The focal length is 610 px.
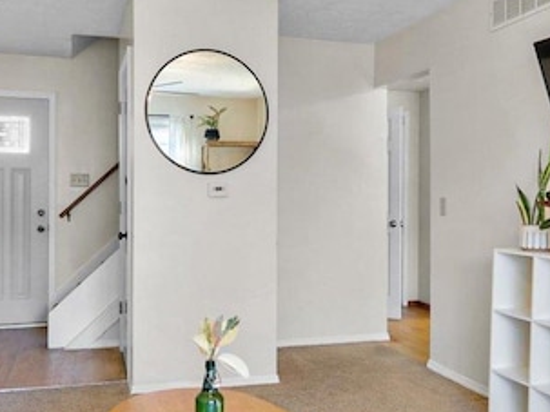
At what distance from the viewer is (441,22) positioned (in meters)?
4.04

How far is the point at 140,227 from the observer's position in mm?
3644

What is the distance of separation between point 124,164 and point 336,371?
2.09 m

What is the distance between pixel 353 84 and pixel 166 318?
245 cm

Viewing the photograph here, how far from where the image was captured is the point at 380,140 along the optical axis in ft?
16.3

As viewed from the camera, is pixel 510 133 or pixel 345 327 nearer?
pixel 510 133

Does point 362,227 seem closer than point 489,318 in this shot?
No

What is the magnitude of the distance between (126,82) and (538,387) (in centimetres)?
312

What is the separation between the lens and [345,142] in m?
4.91

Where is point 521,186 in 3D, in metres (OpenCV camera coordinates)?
(1.37, -0.11, 3.34)

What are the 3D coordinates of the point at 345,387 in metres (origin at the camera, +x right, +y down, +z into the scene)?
(0.44, 1.12, 3.73)

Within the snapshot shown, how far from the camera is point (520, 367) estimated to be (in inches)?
121

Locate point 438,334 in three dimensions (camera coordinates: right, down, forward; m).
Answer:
(1.12, 0.88, 4.11)

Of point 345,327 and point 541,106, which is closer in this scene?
point 541,106

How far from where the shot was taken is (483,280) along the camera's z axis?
368 centimetres

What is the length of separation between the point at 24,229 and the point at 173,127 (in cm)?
263

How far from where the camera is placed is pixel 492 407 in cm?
306

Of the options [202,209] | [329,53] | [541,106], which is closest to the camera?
[541,106]

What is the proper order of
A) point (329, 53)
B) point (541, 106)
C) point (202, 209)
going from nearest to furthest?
point (541, 106) < point (202, 209) < point (329, 53)

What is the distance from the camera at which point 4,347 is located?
481cm

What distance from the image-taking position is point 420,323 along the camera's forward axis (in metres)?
5.61

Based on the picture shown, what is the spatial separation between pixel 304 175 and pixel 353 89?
815 mm

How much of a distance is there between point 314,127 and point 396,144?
151cm
